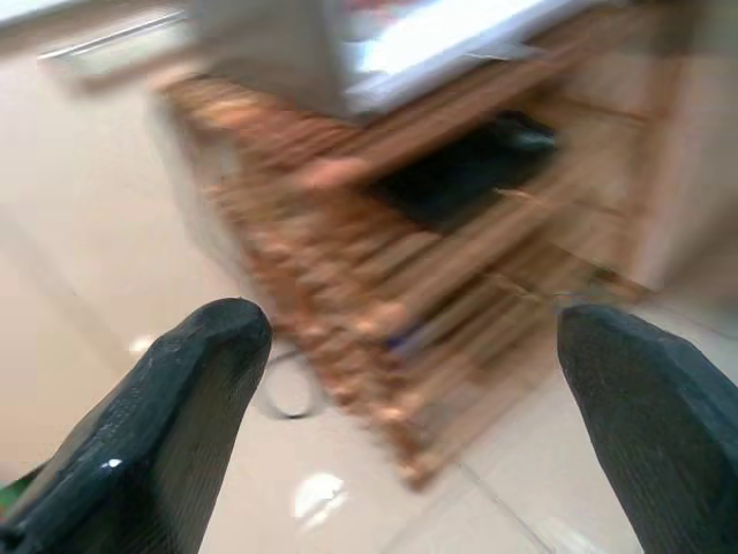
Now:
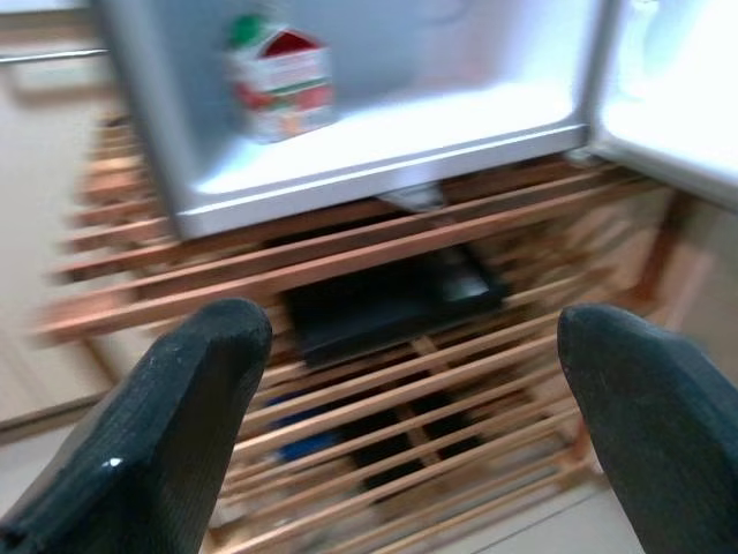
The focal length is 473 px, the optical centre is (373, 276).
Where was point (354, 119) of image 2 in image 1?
[431, 19]
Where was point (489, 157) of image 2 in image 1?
[553, 18]
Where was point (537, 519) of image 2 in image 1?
hidden
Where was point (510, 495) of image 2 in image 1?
hidden
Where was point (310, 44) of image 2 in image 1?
out of view
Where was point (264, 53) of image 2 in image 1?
out of view
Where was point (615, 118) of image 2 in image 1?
out of view
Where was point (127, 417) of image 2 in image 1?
on the gripper
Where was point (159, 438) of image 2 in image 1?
on the gripper
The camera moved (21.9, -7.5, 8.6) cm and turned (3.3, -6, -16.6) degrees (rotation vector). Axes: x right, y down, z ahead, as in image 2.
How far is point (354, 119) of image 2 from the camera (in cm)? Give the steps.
Same point in image 1: (431, 19)
Lens distortion: small
With the camera's turn undone = (431, 19) rotated by (-3.3, 6, 16.6) degrees = (547, 81)
Shift in x = 547 − 354 = 193 px
Pixels from centre = 547 − 373 = 174 px
Depth = (focal length × move right − pixels from centre × move ahead) ÷ shift = (473 × 21.9 − 174 × 8.6) ÷ 193 = (10358.7 − 1496.4) ÷ 193 = 8862.3 ÷ 193 = 45.9 cm
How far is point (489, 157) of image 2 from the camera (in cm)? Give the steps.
Same point in image 1: (553, 18)
Lens distortion: small
With the camera's turn undone = (553, 18) rotated by (-3.3, 6, 16.6) degrees = (672, 109)
Shift in x = 672 − 489 = 183 px
Pixels from centre = 672 − 373 = 299 px
Depth = (focal length × move right − pixels from centre × move ahead) ÷ shift = (473 × 21.9 − 299 × 8.6) ÷ 183 = (10358.7 − 2571.4) ÷ 183 = 7787.3 ÷ 183 = 42.6 cm
